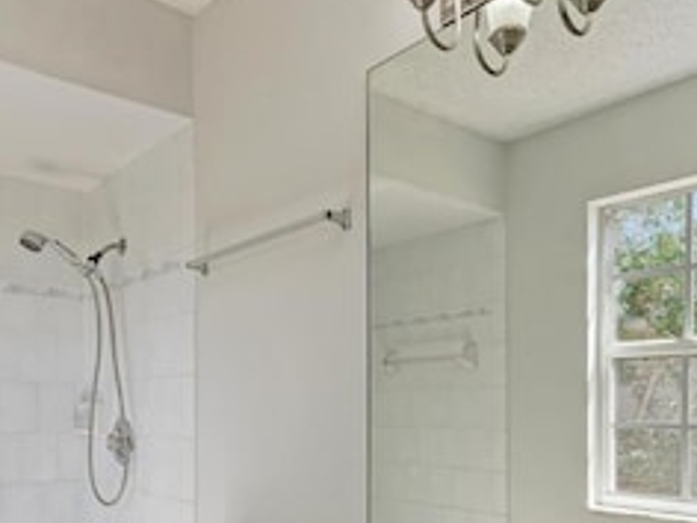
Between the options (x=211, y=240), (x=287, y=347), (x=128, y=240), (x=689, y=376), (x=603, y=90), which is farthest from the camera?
(x=128, y=240)

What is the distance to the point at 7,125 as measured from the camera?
82.5 inches

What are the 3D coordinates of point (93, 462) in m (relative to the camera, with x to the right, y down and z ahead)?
(-0.96, 0.75, 2.38)

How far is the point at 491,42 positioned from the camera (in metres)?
1.38

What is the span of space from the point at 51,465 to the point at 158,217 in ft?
3.26

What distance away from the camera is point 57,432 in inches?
93.8

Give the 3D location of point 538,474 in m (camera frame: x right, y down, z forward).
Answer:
(0.31, 0.37, 1.19)

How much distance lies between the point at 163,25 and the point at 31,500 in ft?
5.37

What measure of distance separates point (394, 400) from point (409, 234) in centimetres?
34

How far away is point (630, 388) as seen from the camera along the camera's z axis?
111 centimetres

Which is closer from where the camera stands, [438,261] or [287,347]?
[438,261]

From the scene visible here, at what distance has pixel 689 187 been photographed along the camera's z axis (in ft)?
3.65

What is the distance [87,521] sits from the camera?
92.7 inches

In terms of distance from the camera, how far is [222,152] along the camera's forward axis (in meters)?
2.02

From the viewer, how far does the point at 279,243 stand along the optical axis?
1773mm

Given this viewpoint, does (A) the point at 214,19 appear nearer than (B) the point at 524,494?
No

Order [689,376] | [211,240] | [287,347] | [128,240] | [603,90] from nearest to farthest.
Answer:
[689,376], [603,90], [287,347], [211,240], [128,240]

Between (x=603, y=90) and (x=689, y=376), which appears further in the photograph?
(x=603, y=90)

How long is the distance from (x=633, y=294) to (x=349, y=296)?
1.98ft

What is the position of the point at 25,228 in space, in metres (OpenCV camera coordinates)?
(-1.20, -0.10, 2.47)

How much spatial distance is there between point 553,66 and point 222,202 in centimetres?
98

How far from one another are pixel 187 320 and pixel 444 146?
0.97 metres

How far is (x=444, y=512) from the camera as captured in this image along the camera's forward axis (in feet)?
4.24
